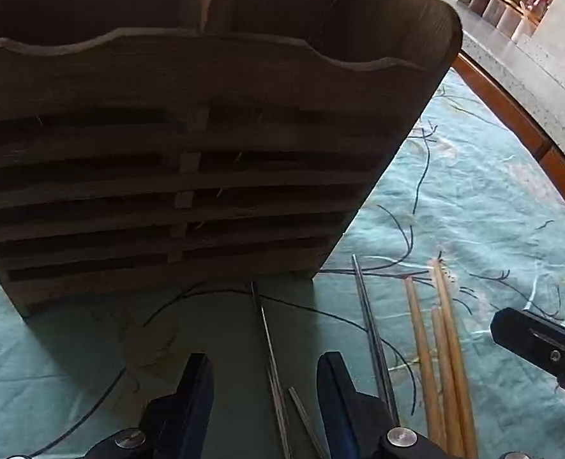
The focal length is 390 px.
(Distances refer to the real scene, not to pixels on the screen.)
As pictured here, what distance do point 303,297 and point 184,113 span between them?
0.114 meters

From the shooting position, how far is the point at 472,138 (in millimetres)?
369

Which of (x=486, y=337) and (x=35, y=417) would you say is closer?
(x=35, y=417)

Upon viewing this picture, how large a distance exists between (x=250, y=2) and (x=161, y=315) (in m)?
0.128

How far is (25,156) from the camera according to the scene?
0.084 meters

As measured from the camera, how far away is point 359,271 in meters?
0.205

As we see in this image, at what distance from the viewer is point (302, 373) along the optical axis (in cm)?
15.9

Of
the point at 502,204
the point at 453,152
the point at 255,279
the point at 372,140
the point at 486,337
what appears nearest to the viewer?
the point at 372,140

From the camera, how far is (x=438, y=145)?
328mm

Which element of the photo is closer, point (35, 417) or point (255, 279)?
point (35, 417)

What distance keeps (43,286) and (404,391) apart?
0.162 meters

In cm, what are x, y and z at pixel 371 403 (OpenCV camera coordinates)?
(2.3, 4.4, 9.2)

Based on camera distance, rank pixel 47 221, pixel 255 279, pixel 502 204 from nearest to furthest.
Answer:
pixel 47 221 < pixel 255 279 < pixel 502 204

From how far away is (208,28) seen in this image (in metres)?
0.079

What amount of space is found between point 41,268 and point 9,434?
6.5 cm

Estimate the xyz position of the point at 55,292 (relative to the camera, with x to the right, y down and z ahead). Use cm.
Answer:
(-8.7, 2.3, 13.2)

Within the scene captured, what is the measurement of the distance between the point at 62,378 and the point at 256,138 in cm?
11.3

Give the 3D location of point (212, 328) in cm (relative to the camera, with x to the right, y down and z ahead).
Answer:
(-2.9, 4.1, 16.0)

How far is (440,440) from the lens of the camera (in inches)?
6.00

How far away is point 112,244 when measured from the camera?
0.124 metres

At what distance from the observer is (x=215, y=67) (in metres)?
0.087

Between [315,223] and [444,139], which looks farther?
[444,139]

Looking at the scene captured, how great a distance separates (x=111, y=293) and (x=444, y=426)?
0.166 metres
